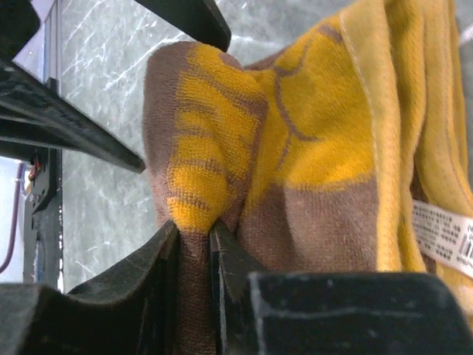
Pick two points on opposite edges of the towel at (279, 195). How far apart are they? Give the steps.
True span ≈ 10.9 cm
Edges: (157, 212), (467, 171)
Apparent span = √((467 - 157)² + (212 - 171)²) = 313 px
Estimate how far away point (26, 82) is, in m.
0.106
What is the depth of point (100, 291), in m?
0.069
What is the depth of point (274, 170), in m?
0.145
